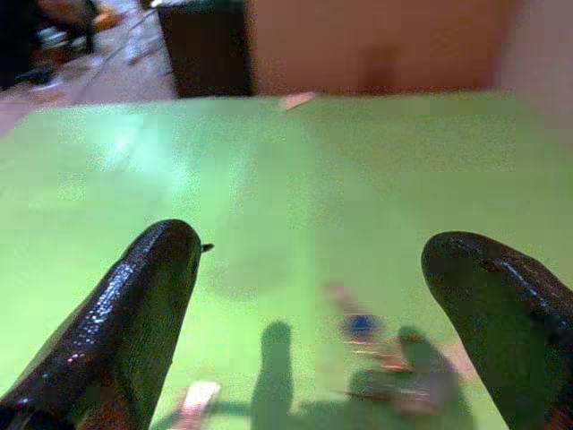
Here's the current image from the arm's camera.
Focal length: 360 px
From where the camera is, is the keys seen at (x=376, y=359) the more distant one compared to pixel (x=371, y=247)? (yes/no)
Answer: No.
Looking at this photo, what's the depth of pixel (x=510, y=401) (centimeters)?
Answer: I'd say 7.3 cm.
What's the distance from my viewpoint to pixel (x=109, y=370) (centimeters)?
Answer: Somewhere near 5.6 cm.
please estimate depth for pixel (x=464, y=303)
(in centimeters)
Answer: Approximately 8.5 cm.
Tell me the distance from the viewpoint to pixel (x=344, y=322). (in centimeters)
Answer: About 22.0 cm.
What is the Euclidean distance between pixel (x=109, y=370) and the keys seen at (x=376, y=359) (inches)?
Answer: I'd say 6.9 in.
